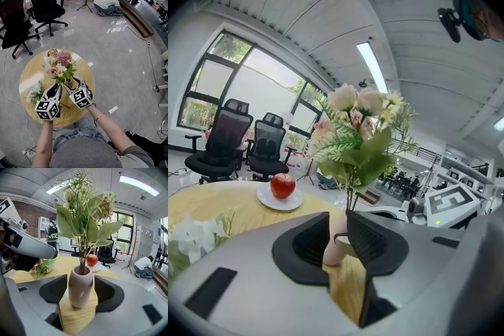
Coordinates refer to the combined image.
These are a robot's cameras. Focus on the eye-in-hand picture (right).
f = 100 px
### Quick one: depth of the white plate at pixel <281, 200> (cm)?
Around 28.0cm.

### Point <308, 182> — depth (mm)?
Around 2246mm.

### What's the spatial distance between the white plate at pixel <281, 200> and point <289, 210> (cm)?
Around 4.5cm.

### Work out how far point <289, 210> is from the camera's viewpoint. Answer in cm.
Around 26.5cm.

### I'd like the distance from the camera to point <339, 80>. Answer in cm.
Around 227.3cm.

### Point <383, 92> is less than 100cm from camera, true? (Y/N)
N.

